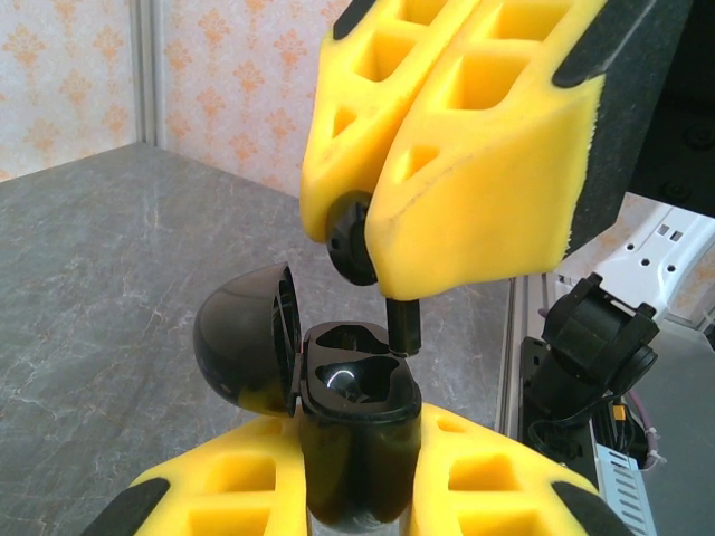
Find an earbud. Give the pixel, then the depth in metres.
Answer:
(403, 324), 0.075 metres

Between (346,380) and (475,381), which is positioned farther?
(475,381)

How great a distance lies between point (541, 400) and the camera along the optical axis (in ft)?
1.465

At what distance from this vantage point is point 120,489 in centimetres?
30.6

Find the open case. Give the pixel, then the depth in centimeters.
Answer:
[352, 385], 7.5 centimeters

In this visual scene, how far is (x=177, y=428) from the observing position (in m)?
0.354

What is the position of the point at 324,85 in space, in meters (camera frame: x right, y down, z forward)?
(-0.005, -0.032, 0.077)

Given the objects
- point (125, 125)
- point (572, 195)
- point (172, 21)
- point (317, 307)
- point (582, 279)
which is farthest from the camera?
point (125, 125)

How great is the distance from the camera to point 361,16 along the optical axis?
0.266 feet

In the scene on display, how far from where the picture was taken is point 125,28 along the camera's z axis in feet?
2.408

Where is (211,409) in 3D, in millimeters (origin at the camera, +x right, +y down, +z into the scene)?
(-121, 121, 376)

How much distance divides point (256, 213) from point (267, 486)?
636mm

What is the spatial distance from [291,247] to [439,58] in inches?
21.95

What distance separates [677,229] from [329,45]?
38.6cm

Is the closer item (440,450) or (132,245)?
(440,450)

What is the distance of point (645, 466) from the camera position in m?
0.431

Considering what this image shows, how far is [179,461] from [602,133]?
78 mm

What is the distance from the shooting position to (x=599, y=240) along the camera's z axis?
0.672m

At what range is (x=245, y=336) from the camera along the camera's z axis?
65 millimetres
